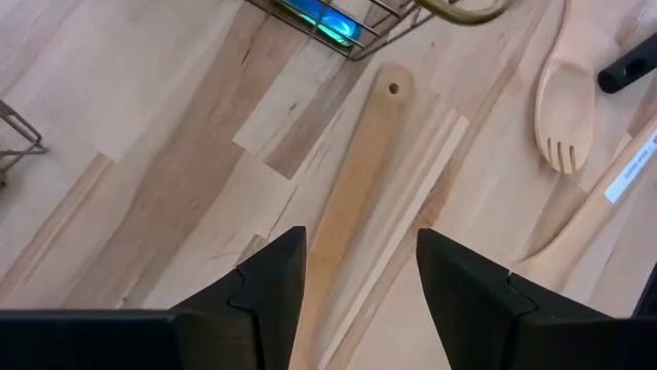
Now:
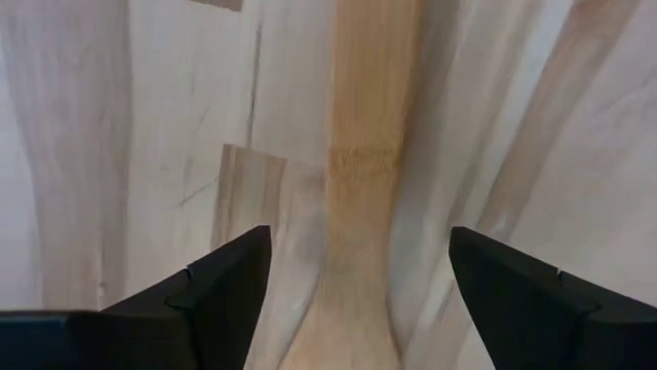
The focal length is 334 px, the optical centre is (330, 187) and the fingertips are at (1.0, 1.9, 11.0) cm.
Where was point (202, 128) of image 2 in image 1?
[247, 223]
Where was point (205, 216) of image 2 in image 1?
[226, 267]
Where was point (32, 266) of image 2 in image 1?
[75, 275]
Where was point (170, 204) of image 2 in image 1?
[207, 256]
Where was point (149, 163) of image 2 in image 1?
[207, 230]
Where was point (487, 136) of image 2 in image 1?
[375, 263]
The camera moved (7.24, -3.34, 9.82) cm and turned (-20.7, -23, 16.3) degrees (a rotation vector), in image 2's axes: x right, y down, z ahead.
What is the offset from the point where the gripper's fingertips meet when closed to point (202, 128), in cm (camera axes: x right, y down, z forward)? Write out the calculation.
In image 1: (247, 223)
Lens distortion: small
With the camera's turn undone = (247, 223) rotated by (20.7, 23, -16.3) degrees = (378, 103)
Disparity in x = 378 - 202 = 176 px
Pixels from centre = 378 - 330 = 48 px
Depth = (focal length * move right - pixels from centre * move ahead) / disparity = (334 * 7.24 - 48 * 9.82) / 176 = (2418.16 - 471.36) / 176 = 1946.8 / 176 = 11.1 cm
Right of the camera = (x - centre x) * depth / focal length = (202 - 330) * 11.1 / 334 = -4.3 cm
Down from the camera = (y - centre y) * depth / focal length = (128 - 187) * 11.1 / 334 = -2.0 cm
From the fingertips = (right, down, depth) - fingertips = (-4.3, -2.0, 11.1) - (1.0, 1.9, 11.0) = (-5.3, -3.9, 0.1) cm
Between the fingers? no
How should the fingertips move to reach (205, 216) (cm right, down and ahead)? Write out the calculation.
In image 1: (226, 267)
Lens distortion: small
With the camera's turn undone = (226, 267) rotated by (20.7, 23, -16.3) degrees = (372, 150)
Disparity in x = 372 - 205 = 167 px
Pixels from centre = 372 - 330 = 42 px
Depth = (focal length * move right - pixels from centre * move ahead) / disparity = (334 * 7.24 - 42 * 9.82) / 167 = (2418.16 - 412.44) / 167 = 2005.72 / 167 = 12.0 cm
Right of the camera = (x - centre x) * depth / focal length = (205 - 330) * 12.0 / 334 = -4.5 cm
Down from the camera = (y - centre y) * depth / focal length = (216 - 187) * 12.0 / 334 = 1.0 cm
From the fingertips = (right, down, depth) - fingertips = (-4.5, 1.0, 12.0) - (1.0, 1.9, 11.0) = (-5.5, -0.9, 1.0) cm
Between the fingers? no
